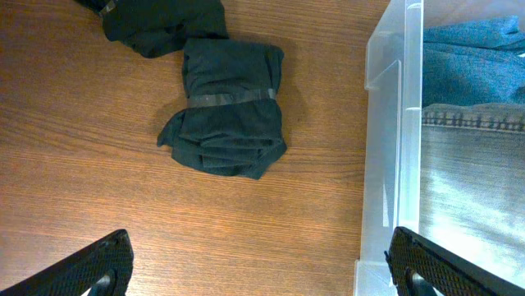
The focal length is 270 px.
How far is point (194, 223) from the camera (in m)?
0.315
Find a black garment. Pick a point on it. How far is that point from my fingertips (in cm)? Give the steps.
Where the fingertips would meet: at (260, 243), depth: about 9.5 cm
Black garment: at (223, 136), depth: about 28.7 cm
Ahead = object depth - fingertip depth = 28.7 - 9.5 = 19.2 cm
Right of the fingertips: about -4.2 cm
Down from the fingertips: about -4.7 cm
Straight-line distance = sqrt(ahead^2 + right^2 + down^2) = sqrt(19.2^2 + (-4.2)^2 + (-4.7)^2) = 20.2 cm
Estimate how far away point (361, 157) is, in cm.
32.5
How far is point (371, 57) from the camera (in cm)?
32.2
